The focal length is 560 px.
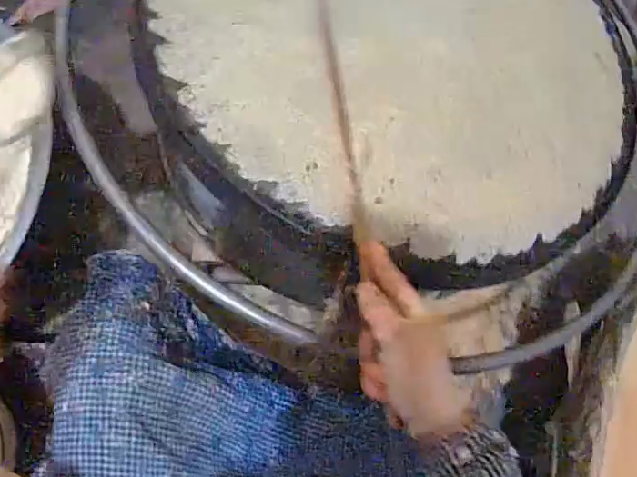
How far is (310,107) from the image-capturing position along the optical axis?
54.4cm

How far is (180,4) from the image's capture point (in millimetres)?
549

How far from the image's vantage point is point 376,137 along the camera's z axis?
0.55 m

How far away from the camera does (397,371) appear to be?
1.436ft

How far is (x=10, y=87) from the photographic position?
1.569 ft

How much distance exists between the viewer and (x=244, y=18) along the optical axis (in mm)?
554

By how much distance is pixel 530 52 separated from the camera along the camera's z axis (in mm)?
626
